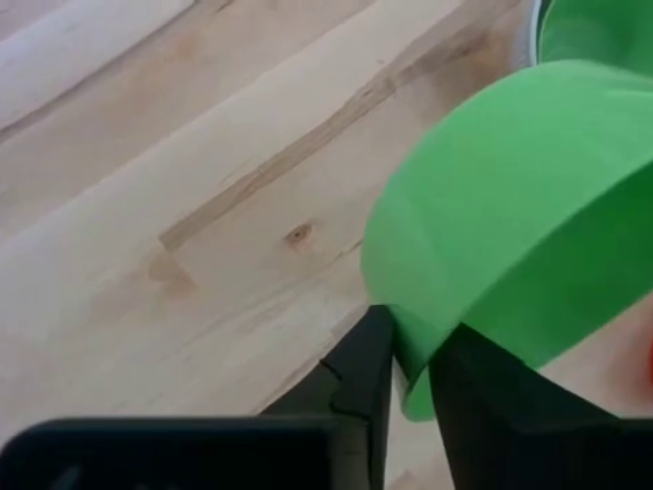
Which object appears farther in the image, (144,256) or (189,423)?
(144,256)

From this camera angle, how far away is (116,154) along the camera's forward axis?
266mm

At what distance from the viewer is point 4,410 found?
10.30 inches

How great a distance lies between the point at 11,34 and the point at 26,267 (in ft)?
0.418

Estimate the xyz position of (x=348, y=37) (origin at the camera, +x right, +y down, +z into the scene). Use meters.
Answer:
(0.015, -0.133, 0.283)

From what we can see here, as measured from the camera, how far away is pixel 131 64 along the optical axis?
0.873 feet

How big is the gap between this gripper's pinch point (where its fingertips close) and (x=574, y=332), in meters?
0.086

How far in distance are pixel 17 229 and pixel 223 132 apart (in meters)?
0.125

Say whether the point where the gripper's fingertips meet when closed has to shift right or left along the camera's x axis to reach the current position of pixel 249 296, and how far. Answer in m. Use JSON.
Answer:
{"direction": "left", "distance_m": 0.068}

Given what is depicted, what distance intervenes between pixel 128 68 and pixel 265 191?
0.104 meters

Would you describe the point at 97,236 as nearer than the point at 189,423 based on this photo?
No

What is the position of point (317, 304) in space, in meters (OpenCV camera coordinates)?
(-0.005, 0.038, 0.284)

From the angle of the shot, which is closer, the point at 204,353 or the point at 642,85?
the point at 642,85

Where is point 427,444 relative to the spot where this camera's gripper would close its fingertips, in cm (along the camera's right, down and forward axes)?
(4.9, 11.8, 18.9)

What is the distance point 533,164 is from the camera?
0.259 feet

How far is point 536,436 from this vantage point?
0.160 ft

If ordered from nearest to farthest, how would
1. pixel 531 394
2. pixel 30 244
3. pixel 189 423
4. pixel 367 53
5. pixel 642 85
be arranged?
1. pixel 189 423
2. pixel 531 394
3. pixel 642 85
4. pixel 30 244
5. pixel 367 53

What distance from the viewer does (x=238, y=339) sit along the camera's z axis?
27.8 centimetres

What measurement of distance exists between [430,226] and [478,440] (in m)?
0.042

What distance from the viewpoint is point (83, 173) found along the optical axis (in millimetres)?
264

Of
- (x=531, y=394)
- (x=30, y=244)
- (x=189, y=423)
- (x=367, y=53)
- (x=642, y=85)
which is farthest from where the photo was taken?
(x=367, y=53)

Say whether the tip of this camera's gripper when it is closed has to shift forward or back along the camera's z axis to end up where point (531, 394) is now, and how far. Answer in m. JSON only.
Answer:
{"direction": "back", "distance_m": 0.047}

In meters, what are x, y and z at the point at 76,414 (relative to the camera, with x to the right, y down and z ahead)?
(-0.144, 0.098, 0.267)

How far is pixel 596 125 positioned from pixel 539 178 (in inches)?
0.59

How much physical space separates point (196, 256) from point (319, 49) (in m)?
0.149

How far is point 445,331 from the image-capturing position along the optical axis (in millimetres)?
81

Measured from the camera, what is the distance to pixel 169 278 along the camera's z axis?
27.2 cm
